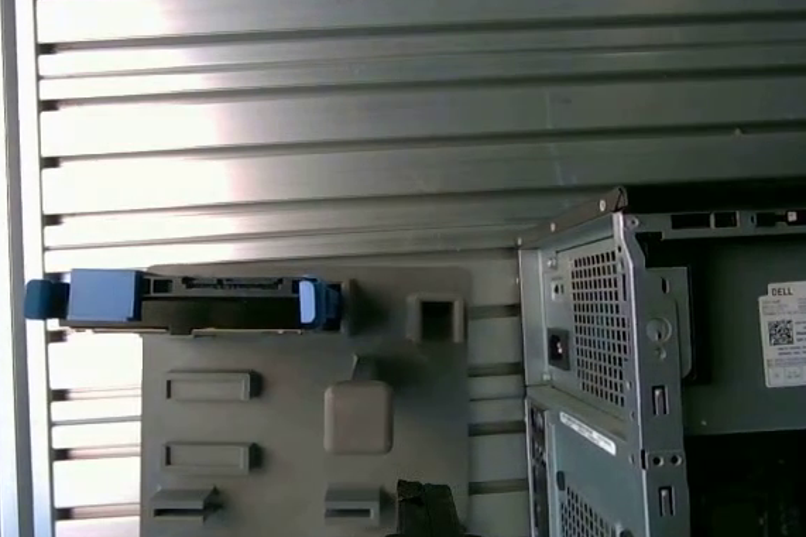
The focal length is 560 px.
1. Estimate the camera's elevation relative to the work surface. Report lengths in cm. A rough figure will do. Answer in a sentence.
The camera is at 38 centimeters.
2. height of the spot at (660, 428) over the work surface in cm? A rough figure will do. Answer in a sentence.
It's 17 centimeters up.
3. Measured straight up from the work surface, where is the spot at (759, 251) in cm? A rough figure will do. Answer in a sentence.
It's 16 centimeters up.
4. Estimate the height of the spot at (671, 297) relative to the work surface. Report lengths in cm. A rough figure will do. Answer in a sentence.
Its height is 17 centimeters.
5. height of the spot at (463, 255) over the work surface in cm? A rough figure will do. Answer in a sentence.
It's 0 centimeters up.
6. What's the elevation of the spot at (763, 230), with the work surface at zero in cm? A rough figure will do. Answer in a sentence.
It's 17 centimeters up.
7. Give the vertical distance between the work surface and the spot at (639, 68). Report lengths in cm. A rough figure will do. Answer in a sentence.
Its height is 0 centimeters.
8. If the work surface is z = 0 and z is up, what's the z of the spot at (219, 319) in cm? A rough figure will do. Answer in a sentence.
It's 15 centimeters up.
